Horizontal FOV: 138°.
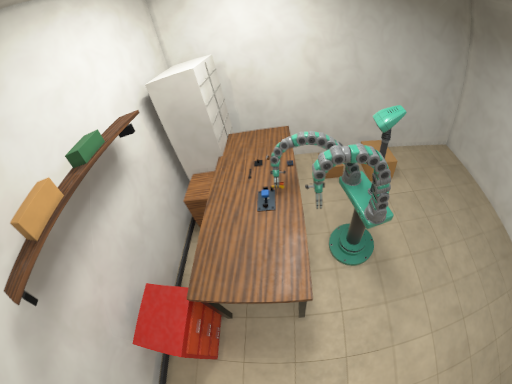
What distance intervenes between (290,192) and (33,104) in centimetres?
209.2

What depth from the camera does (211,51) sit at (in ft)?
7.67

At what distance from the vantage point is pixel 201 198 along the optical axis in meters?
2.26

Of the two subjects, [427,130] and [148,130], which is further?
[427,130]

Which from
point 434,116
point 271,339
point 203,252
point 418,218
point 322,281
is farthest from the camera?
point 434,116

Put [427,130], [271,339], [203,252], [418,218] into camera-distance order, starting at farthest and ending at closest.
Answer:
[427,130] → [418,218] → [271,339] → [203,252]

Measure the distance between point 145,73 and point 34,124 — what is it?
1.56 meters

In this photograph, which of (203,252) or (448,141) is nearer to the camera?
(203,252)

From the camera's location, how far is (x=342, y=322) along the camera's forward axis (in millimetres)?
1655

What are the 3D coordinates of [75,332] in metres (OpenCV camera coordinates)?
(-1.221, 0.950, 0.828)

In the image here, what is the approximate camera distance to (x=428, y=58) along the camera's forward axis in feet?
6.57

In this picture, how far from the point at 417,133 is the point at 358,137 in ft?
4.12

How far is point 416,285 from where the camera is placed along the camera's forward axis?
1667mm

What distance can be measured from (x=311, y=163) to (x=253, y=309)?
7.687 ft

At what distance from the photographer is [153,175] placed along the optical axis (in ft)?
7.06

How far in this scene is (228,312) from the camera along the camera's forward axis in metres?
1.81

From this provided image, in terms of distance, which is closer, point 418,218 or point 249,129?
point 418,218

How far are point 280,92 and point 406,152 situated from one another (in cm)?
247.5

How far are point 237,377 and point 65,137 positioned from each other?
2.45 meters

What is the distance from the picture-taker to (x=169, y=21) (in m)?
1.98

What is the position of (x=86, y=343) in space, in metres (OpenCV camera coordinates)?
(-1.201, 1.073, 0.876)

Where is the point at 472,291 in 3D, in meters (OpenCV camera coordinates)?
(2.511, 1.154, 1.323)

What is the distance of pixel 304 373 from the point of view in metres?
1.38
